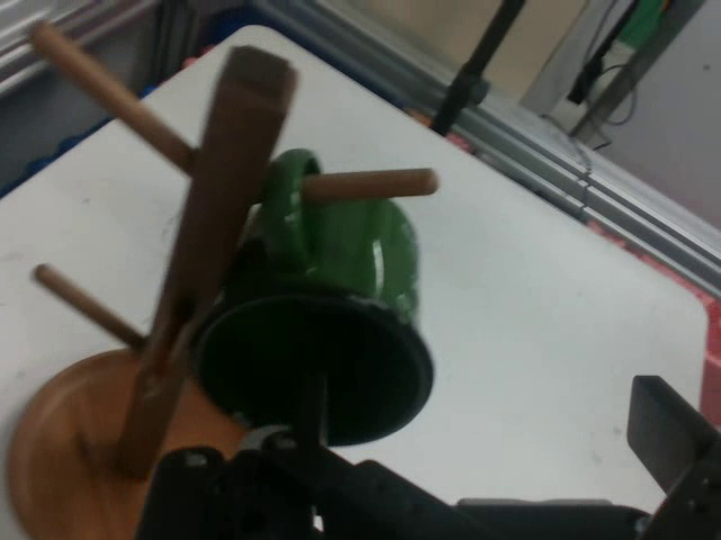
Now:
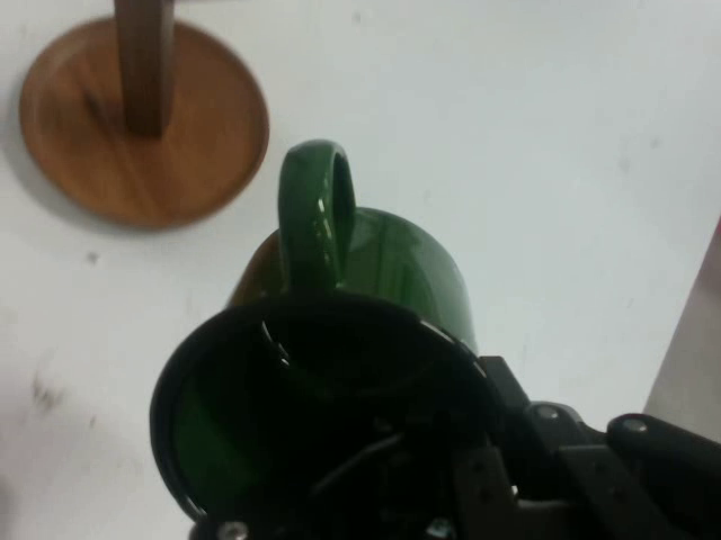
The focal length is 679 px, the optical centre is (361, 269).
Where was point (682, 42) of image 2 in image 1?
[627, 336]
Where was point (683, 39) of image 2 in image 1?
[628, 334]
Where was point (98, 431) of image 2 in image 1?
out of view
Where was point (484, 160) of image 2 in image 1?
[477, 469]
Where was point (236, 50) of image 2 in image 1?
hidden
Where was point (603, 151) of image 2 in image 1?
[582, 449]
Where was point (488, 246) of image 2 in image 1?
out of view
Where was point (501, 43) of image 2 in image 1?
[474, 350]
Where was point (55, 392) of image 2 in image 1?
out of view
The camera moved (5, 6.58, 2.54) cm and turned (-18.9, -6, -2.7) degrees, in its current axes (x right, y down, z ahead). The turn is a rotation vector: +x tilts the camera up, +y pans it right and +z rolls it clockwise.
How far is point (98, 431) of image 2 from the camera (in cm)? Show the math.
In image 1: out of view, so can't triangulate
Depth ~ 38.5 cm
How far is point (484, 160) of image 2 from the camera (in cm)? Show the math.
In image 1: (477, 469)
Lens distortion: small
Without the rotation = (477, 469) rotated by (18.9, 6, 2.7) degrees = (542, 248)
Disparity in y = 248 - 160 = 88 px
Pixels from centre = 248 - 269 = -21 px
Depth = (focal length * move down - pixels from centre * move ahead) / disparity = (679 * 6.58 - (-21) * 2.54) / 88 = (4467.82 - (-53.34)) / 88 = 4521.16 / 88 = 51.4 cm
